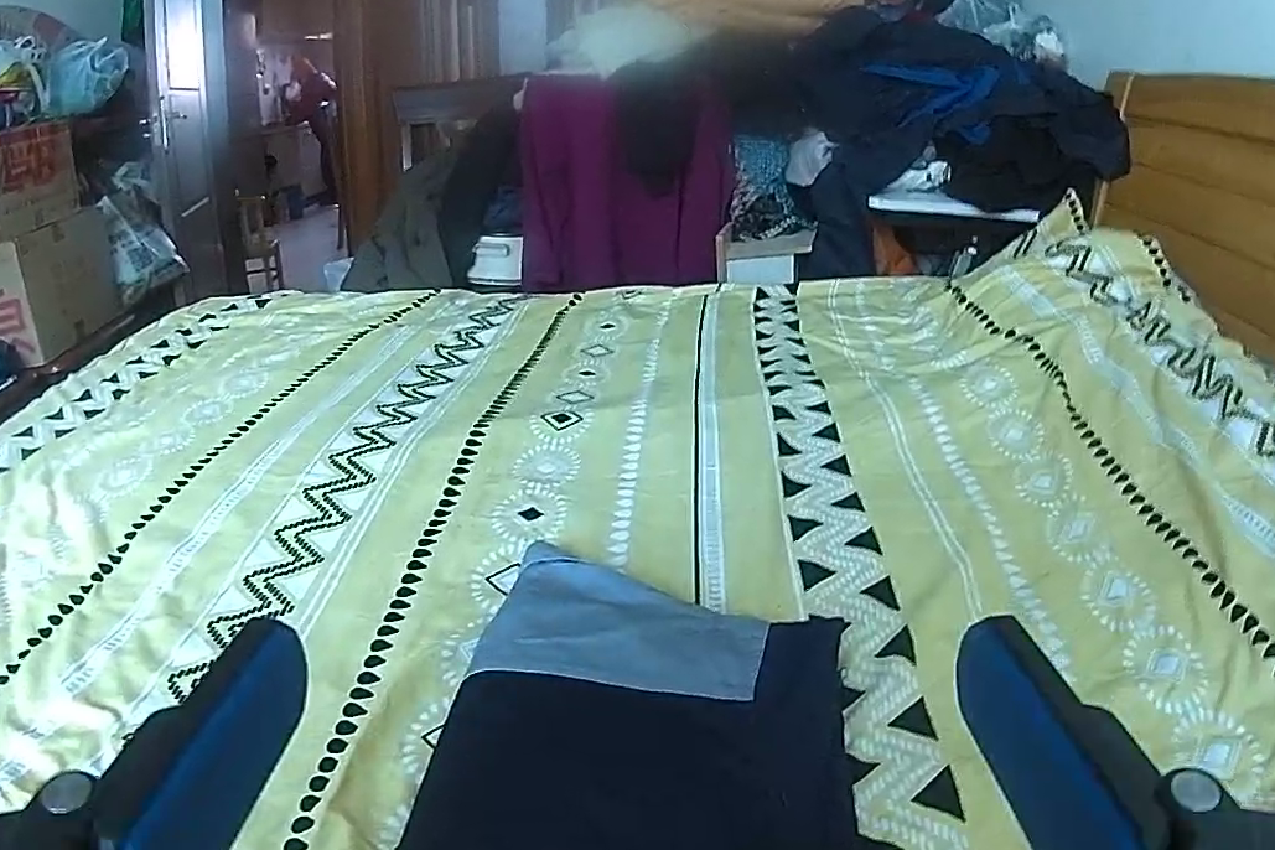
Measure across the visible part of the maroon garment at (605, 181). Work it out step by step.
Actual size ~ 47.0 cm
Edges: (521, 184), (729, 177)
Apparent size = sqrt((729 - 521)**2 + (184 - 177)**2) = 208 px
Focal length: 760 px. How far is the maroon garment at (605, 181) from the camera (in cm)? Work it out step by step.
Depth = focal length * actual size / apparent size = 760 * 47.0 / 208 = 171.7 cm
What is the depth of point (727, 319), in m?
1.298
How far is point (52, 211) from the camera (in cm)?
152.1
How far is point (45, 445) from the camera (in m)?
0.833
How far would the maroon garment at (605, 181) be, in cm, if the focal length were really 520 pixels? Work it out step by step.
Depth = focal length * actual size / apparent size = 520 * 47.0 / 208 = 117.5 cm
